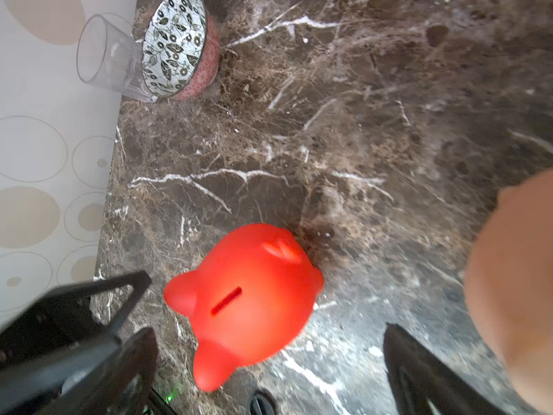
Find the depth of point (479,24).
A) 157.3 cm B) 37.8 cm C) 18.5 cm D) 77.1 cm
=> C
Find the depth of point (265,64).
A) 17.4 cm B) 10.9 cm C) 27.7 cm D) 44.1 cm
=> C
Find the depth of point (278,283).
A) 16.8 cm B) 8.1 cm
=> A
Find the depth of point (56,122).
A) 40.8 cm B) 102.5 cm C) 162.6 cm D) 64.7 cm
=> A
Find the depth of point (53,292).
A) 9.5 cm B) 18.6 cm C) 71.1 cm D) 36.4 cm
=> B
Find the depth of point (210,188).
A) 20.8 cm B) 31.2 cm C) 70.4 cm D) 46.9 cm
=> B
